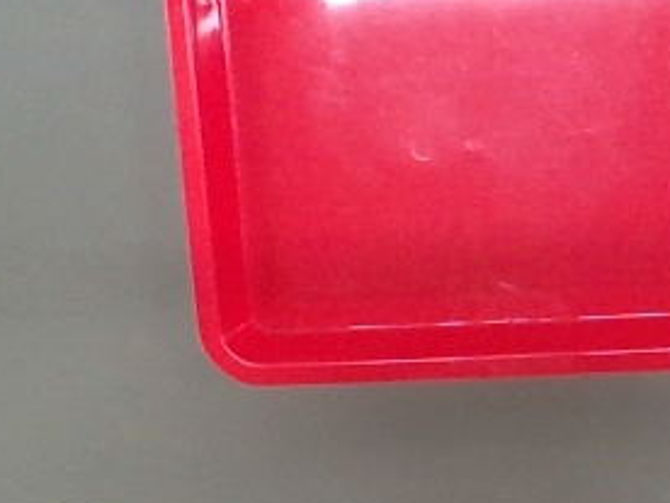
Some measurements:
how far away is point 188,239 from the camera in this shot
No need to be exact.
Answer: Looks like 23 inches.
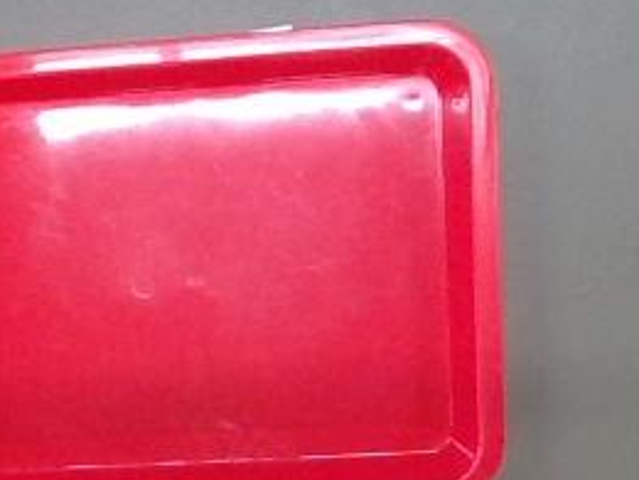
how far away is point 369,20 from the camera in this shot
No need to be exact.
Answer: Looks like 21 inches.
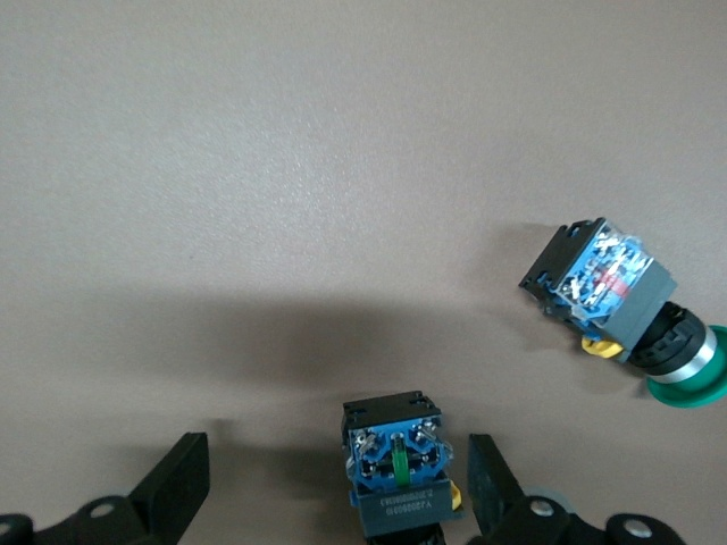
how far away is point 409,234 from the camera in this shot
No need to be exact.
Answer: Looks like 7 inches.
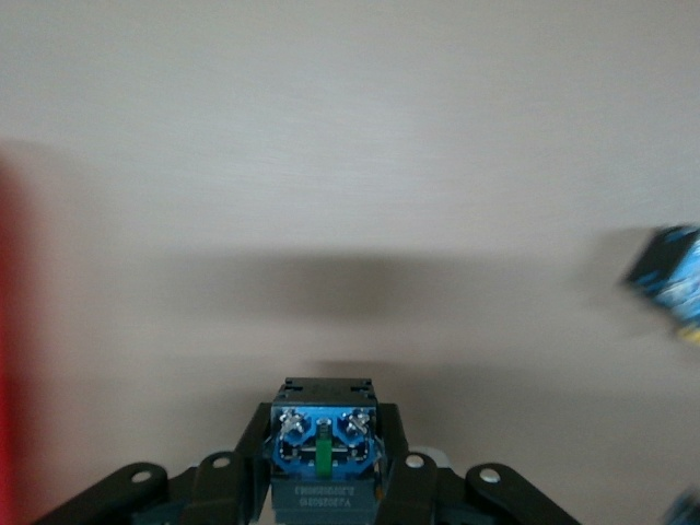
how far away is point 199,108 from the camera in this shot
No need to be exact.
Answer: Looks like 7 inches.
